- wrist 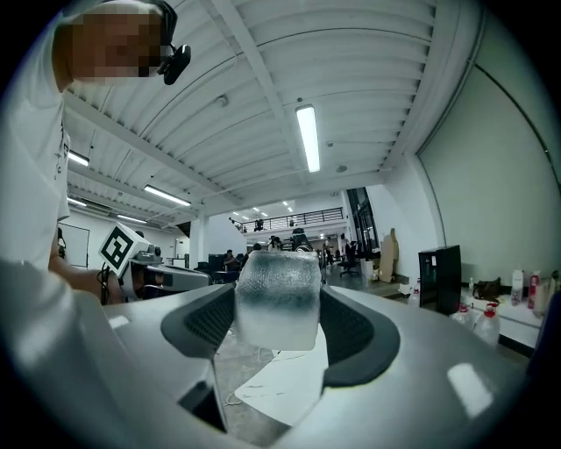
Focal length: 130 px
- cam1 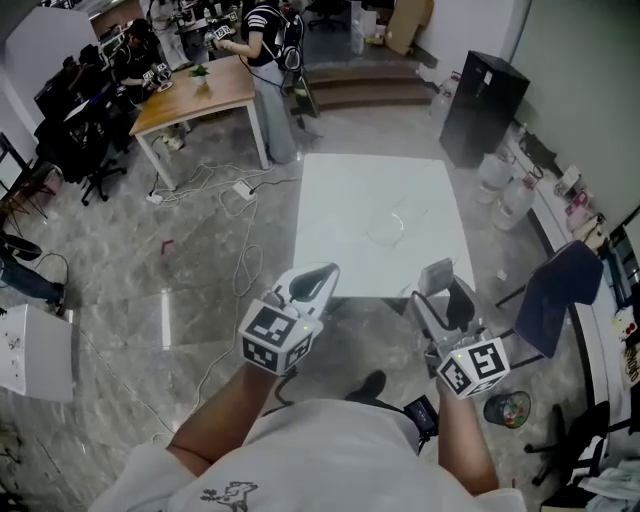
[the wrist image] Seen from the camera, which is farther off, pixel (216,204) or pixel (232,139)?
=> Pixel (216,204).
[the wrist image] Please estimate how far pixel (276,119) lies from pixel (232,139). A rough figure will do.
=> 0.8 m.
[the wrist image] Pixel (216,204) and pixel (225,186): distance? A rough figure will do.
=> 1.3 m.
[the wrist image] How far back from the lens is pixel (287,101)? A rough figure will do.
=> 1.3 m.
